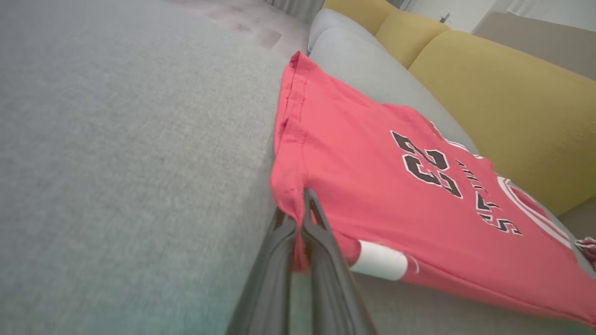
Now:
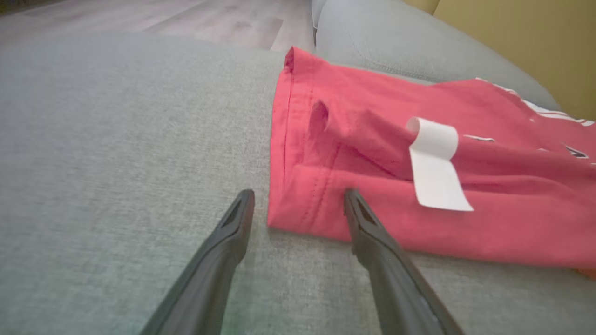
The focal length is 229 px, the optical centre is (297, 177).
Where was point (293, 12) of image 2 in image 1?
[292, 31]
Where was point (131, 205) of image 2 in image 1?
[196, 105]
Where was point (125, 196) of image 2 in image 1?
[192, 100]
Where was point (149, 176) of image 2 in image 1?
[205, 95]
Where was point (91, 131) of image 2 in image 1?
[163, 61]
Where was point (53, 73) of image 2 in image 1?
[122, 15]
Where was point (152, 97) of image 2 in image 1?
[200, 54]
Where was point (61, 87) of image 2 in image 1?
[132, 26]
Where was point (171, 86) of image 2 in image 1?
[212, 52]
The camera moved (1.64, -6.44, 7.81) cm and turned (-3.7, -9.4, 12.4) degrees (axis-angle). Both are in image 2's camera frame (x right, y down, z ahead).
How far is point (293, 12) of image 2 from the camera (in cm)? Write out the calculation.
In image 1: (292, 31)
Lens distortion: small
Corrected for the turn = (292, 31) rotated by (3.7, 9.4, -12.4) degrees = (296, 10)
Parallax in x = 296 - 293 = 3 px, too small to triangulate
Depth ≈ 217.8 cm
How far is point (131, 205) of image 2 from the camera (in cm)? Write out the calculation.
In image 1: (196, 105)
Lens distortion: small
Corrected for the turn = (196, 105) rotated by (3.7, 9.4, -12.4) degrees = (223, 112)
Parallax in y = 112 - 205 = -93 px
Pixels from centre = 112 - 177 = -65 px
Depth = (focal length · move down - pixels from centre · move ahead) / parallax = (229 · (-6.44) - (-65) · 7.81) / (-93) = (-1474.76 - (-507.65)) / (-93) = -967.11 / (-93) = 10.4 cm
